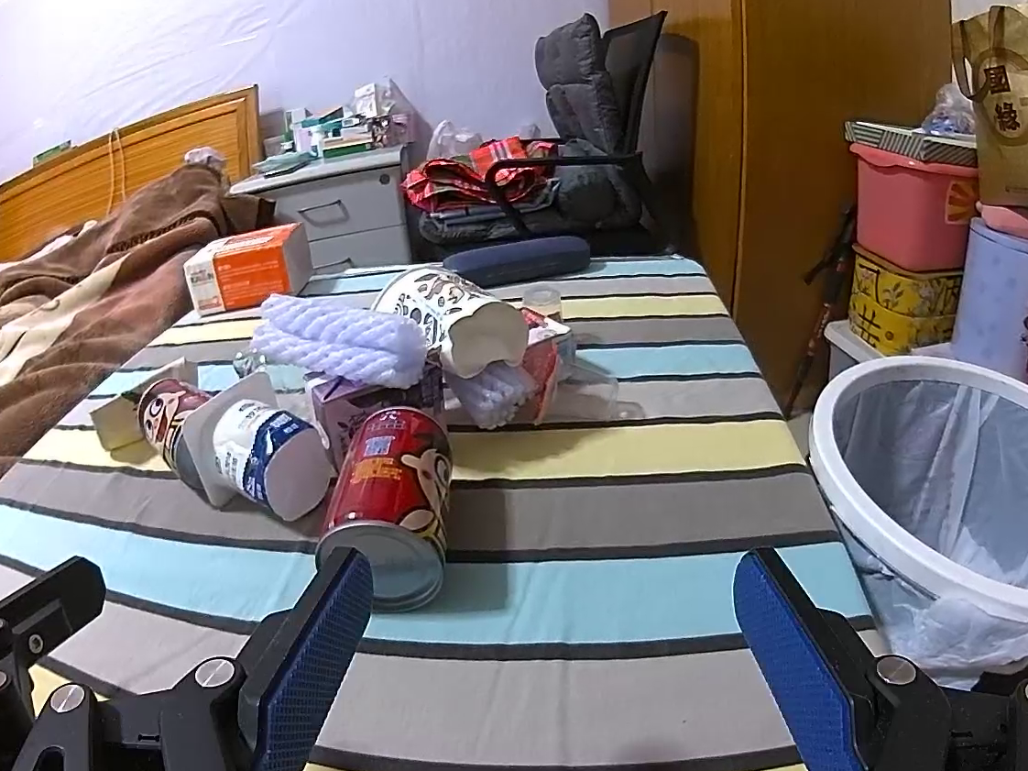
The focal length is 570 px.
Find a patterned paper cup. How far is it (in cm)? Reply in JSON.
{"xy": [460, 326], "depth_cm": 27.0}
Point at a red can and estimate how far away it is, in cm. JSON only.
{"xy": [391, 492], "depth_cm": 20.7}
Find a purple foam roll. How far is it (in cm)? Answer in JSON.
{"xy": [342, 341], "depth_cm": 27.1}
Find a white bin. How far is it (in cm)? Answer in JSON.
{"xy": [982, 483], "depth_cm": 34.3}
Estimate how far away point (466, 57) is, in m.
1.378
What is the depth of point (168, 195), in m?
0.995
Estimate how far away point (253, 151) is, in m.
1.298
